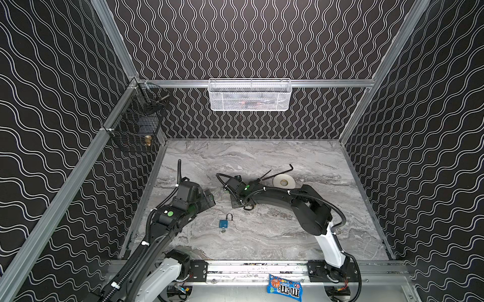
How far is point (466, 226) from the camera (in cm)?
54.9
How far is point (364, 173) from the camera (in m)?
1.040
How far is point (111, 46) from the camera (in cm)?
79.2
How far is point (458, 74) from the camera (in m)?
0.572
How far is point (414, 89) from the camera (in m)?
0.731
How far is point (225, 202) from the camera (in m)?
0.954
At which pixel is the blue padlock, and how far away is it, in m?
(223, 224), 0.871 m
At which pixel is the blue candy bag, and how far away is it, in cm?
(275, 283), 72.0 cm
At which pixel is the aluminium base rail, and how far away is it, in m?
(223, 272), 0.769 m
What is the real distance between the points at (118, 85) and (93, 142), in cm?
31.2
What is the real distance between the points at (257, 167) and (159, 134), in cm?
65.8
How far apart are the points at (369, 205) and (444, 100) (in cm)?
58.0
